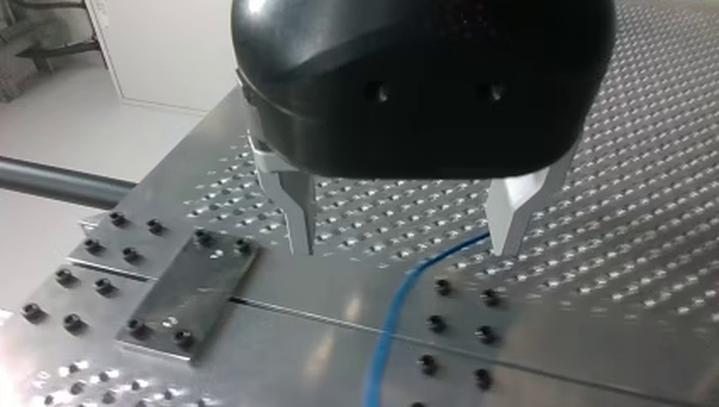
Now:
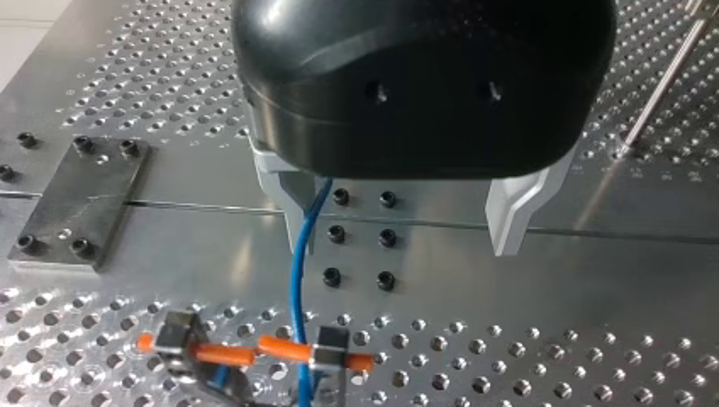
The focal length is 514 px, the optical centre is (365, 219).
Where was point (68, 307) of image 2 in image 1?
[158, 397]
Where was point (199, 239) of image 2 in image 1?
[290, 347]
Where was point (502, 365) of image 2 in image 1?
out of view
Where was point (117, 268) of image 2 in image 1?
[210, 365]
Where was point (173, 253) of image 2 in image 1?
[264, 358]
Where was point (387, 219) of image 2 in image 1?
[481, 356]
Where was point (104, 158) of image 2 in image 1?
[218, 253]
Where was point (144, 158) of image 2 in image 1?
[254, 258]
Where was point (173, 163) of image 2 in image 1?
[278, 266]
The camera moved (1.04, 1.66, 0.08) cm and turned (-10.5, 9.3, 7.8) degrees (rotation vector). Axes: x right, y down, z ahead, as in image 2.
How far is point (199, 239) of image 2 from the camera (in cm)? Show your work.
Same point in image 1: (290, 347)
Lens distortion: small
With the camera's turn undone = (290, 347) rotated by (10.5, -9.3, -7.8) degrees = (218, 268)
Disparity in y = 268 - 239 = 29 px
Pixels from centre = 268 - 219 = 49 px
Depth = (focal length * move down - pixels from centre * move ahead) / disparity = (514 * 1.66 - 49 * 0.08) / 29 = (853.24 - 3.92) / 29 = 849.32 / 29 = 29.3 cm
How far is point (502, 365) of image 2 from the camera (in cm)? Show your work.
Same point in image 1: out of view, so can't triangulate
Depth by eye ≈ 26.2 cm
